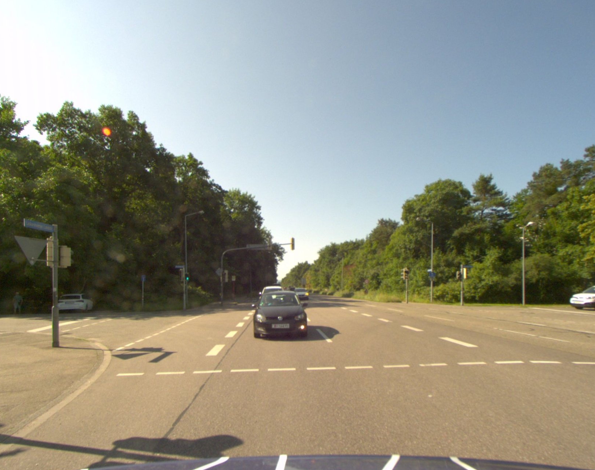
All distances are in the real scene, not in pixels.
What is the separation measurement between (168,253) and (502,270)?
34.1 metres

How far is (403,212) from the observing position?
48801 mm

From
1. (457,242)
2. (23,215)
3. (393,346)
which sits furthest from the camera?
(457,242)

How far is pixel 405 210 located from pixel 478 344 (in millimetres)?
38490

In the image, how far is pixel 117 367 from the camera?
22.5ft

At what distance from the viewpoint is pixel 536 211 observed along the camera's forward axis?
149 ft

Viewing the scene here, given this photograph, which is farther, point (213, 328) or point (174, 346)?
point (213, 328)

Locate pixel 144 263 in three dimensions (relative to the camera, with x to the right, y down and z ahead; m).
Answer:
(-15.52, 2.99, 32.88)

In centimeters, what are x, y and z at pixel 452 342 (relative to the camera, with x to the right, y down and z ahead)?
(428, 303, 910)

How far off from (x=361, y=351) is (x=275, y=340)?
3.07 metres

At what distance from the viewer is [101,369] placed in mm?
6761

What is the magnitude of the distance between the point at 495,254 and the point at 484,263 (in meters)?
1.66

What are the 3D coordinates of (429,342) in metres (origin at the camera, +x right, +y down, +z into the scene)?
(3.70, 3.04, 9.19)

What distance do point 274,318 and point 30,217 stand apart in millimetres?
20188

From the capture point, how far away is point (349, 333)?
1110cm

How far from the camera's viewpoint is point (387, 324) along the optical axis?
13523 millimetres

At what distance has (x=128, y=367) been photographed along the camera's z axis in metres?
6.85

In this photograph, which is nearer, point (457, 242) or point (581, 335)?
point (581, 335)

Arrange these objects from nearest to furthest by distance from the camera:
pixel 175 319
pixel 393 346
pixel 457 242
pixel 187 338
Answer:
pixel 393 346 → pixel 187 338 → pixel 175 319 → pixel 457 242

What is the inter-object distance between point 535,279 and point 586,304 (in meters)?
8.64

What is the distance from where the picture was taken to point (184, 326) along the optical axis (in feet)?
46.6

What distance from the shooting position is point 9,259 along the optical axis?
20695 millimetres

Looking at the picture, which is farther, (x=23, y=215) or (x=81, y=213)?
(x=81, y=213)
